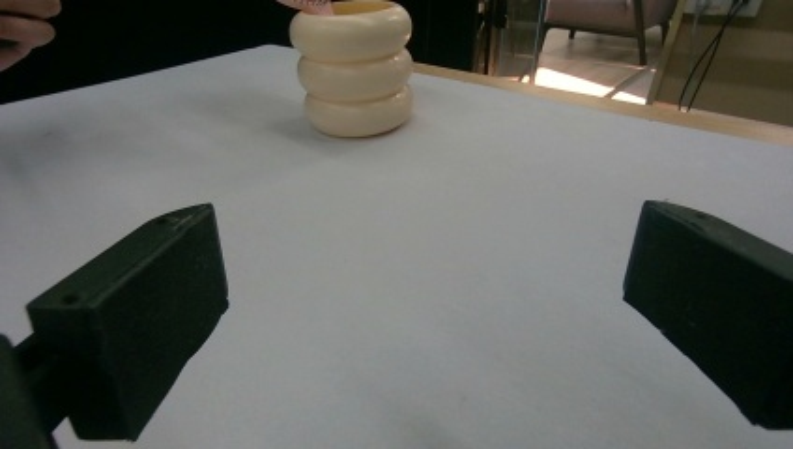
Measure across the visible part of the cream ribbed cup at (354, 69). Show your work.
Real size ≈ 9.8 cm
Opposite edges: (298, 69), (412, 69)
Size in pixels = 412 - 298 = 114 px
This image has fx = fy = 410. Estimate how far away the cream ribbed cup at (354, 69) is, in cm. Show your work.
Distance from the camera = focal length · real size / size in pixels = 410 · 9.8 / 114 = 35.2 cm
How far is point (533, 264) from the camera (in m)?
0.219
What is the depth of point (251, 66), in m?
0.590
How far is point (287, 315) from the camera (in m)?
0.199
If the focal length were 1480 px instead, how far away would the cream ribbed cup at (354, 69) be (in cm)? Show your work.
Distance from the camera = focal length · real size / size in pixels = 1480 · 9.8 / 114 = 127.2 cm
